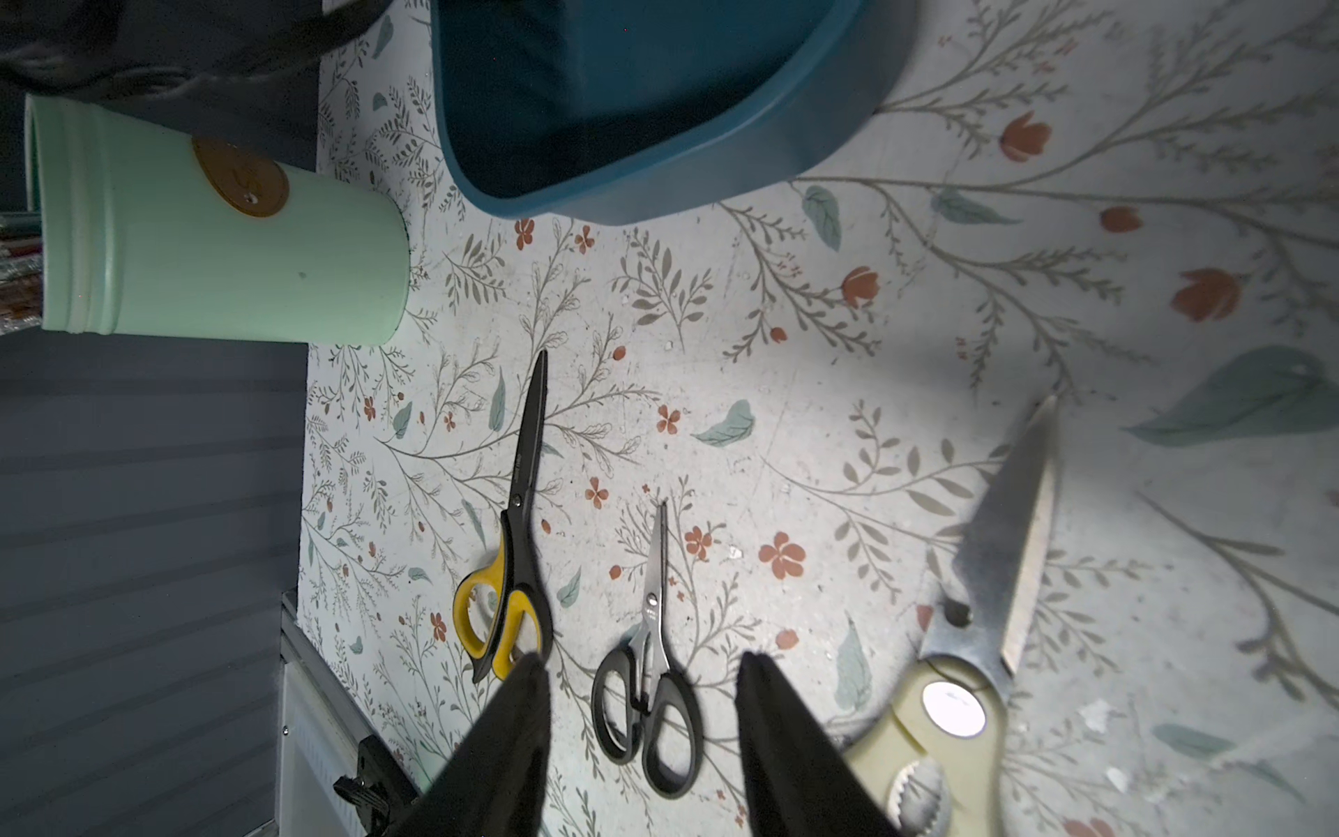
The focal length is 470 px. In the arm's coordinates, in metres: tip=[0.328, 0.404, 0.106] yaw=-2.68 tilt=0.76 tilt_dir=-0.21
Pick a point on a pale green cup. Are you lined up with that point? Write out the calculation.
Pale green cup: pixel (217, 253)
Spot straight below the gripper: (806, 558)
Error right in the picture ≈ -0.270 m
Error up in the picture ≈ 0.122 m
Picture right, in the arm's axes = (cos(yaw), sin(yaw)) = (cos(-2.68), sin(-2.68)) = (-0.895, -0.445)
Picture up, in the arm's axes = (-sin(yaw), cos(yaw)) = (0.445, -0.895)
Move = error right × picture right + error up × picture up = -0.270 × (-0.895, -0.445) + 0.122 × (0.445, -0.895) = (0.296, 0.011) m
Target = tip + move = (0.328, 0.404) + (0.296, 0.011) = (0.624, 0.415) m
Length of the move = √(0.296² + 0.011²) = 0.296 m
Lined up (within 0.02 m)? 0.296 ≥ 0.02, so no
